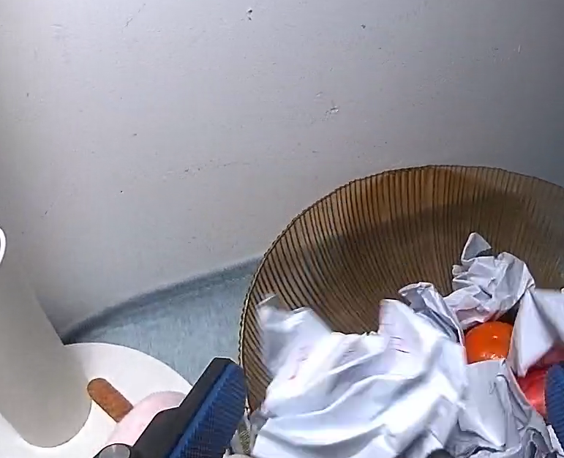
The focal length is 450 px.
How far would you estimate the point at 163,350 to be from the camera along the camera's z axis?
0.243m

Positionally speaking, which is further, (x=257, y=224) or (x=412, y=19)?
(x=257, y=224)

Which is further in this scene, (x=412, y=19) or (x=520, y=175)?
(x=520, y=175)

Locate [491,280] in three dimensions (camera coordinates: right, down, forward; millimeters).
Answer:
(112, 28, 223)

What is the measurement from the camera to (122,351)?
229mm

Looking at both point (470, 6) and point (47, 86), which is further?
point (470, 6)

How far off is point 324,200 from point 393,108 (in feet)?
0.209

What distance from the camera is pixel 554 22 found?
223mm

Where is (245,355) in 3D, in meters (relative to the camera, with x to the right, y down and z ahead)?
(-0.015, 0.047, 0.165)

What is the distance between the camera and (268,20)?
188mm

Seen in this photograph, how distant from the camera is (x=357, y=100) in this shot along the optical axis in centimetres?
22.7

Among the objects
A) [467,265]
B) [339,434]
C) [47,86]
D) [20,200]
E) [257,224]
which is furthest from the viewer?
[257,224]

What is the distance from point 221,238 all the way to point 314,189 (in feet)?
0.196

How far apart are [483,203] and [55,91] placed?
0.261 metres

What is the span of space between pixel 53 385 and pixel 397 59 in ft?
0.748

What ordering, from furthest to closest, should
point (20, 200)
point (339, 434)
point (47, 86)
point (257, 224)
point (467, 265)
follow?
point (257, 224), point (467, 265), point (20, 200), point (47, 86), point (339, 434)

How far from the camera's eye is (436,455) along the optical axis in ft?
0.436

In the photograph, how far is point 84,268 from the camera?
23.5 centimetres

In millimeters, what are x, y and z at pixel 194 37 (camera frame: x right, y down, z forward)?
(-42, -83, 184)

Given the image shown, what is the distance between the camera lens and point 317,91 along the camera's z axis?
0.713ft

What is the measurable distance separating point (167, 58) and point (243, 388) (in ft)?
0.466

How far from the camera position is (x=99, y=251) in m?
0.233

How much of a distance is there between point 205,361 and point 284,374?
12.1 centimetres
